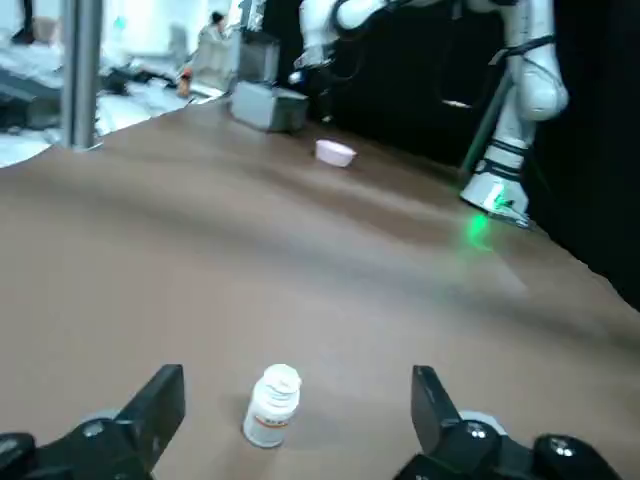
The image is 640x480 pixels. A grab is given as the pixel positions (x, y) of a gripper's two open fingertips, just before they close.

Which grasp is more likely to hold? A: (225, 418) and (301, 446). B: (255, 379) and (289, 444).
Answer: B

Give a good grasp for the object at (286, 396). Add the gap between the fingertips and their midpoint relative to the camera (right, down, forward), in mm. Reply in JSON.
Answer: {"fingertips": [[236, 397], [307, 422]], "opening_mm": 55, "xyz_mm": [-37, 121, 284]}

